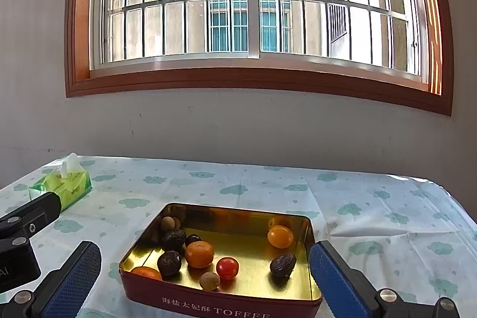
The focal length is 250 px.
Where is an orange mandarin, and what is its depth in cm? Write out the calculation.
Pixel: (199, 254)
Edge pixels: (184, 255), (214, 255)
Apparent span = 214 - 184 = 30 px
True span: about 4.1 cm
Distance from the camera = focal length * true span / apparent span = 250 * 4.1 / 30 = 34.2 cm
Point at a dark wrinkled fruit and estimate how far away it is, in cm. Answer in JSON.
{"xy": [283, 265], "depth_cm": 30.2}
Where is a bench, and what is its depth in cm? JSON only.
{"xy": [389, 219], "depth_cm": 41.0}
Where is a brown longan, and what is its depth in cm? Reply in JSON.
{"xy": [209, 280], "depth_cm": 28.8}
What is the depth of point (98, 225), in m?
0.434
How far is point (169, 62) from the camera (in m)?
0.863
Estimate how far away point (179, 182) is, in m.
0.619
